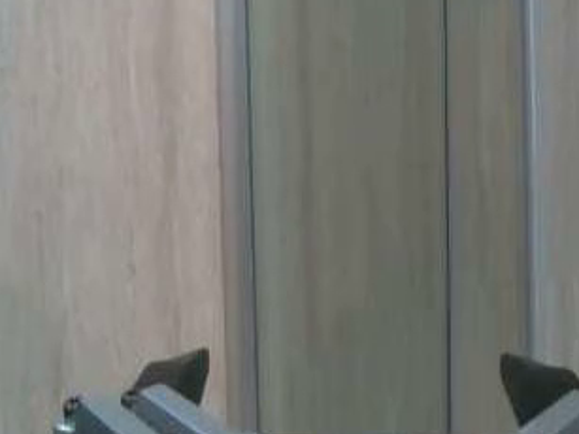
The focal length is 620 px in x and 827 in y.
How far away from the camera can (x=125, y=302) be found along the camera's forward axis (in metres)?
0.84

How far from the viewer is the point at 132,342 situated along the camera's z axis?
84.5 cm

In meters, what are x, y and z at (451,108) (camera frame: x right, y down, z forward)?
(0.172, -0.086, 0.644)

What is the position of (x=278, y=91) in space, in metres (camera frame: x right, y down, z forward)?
(-0.016, -0.130, 0.850)

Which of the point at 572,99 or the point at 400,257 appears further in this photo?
the point at 572,99

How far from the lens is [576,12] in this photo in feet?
4.42

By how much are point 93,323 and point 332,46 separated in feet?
1.33

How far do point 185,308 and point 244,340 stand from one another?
0.09 metres

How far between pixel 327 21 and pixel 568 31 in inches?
33.12

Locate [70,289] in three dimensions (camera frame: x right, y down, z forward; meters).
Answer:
(-0.274, 0.067, 0.795)

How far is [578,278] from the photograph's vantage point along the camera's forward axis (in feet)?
4.43

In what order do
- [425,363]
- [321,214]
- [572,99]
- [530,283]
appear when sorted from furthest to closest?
[572,99] > [321,214] > [425,363] > [530,283]

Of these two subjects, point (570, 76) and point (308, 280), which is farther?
point (570, 76)

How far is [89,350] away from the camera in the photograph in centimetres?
81.2

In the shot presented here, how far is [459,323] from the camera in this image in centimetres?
65.8

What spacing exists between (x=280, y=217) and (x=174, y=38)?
23.8 centimetres

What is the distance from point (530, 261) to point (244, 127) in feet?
1.40

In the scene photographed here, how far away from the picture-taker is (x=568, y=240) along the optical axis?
136.3cm

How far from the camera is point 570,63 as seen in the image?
4.445 feet

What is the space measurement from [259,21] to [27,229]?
0.36 metres

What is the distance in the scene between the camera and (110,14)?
0.81 meters

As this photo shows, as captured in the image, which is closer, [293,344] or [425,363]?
[425,363]

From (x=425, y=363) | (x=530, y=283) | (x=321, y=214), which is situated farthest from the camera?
(x=321, y=214)
